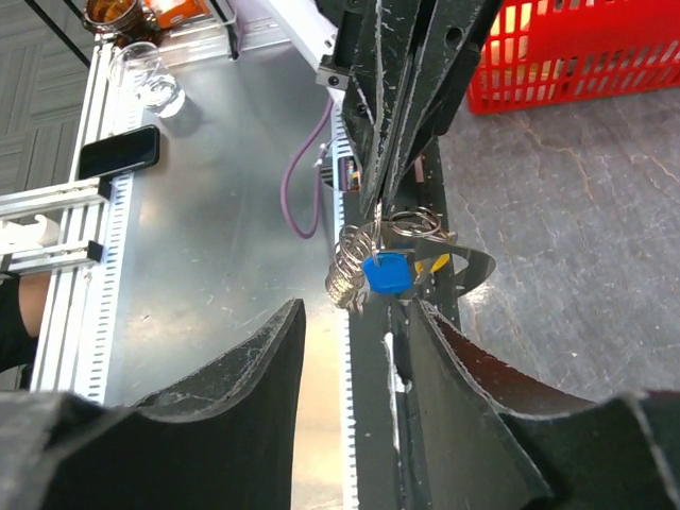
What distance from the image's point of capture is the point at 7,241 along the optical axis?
78.5 cm

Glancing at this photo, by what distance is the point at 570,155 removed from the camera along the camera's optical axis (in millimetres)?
589

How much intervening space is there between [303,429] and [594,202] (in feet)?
1.515

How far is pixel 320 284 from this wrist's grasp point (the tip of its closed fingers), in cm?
47.0

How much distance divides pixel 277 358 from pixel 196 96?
78.5cm

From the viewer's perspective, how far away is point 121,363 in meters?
0.657

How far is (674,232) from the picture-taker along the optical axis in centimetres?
52.5

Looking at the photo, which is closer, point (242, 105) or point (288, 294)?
point (288, 294)

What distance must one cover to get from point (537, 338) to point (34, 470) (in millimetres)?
564

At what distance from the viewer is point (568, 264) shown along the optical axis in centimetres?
54.6

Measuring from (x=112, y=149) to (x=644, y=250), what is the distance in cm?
80.3

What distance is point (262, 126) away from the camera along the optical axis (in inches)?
28.78

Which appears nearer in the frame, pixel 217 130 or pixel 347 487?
pixel 347 487

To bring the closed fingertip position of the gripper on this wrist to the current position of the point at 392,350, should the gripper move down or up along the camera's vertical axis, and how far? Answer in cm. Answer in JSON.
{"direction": "down", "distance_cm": 10.0}

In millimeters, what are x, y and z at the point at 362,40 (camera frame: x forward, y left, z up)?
(219, -11, 103)

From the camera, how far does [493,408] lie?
6.4 cm

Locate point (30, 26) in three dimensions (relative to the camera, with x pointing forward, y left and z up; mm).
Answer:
(2343, 1540, 1142)

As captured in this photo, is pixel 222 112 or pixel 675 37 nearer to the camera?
pixel 675 37

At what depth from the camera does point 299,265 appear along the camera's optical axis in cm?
63.5

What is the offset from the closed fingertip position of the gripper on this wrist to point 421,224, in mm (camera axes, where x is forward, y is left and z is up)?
(68, -33, 32)

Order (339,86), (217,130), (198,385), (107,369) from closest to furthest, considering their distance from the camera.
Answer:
(198,385), (339,86), (107,369), (217,130)

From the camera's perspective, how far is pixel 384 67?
0.193 meters

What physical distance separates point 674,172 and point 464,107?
0.281 metres

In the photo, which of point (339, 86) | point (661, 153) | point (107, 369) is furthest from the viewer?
point (107, 369)

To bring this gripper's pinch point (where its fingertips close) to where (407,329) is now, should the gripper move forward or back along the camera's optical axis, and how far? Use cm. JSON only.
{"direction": "forward", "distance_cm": 41.9}

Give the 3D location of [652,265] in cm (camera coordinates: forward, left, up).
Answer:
(52.0, -37.0, -1.2)

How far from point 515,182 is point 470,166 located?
0.213 ft
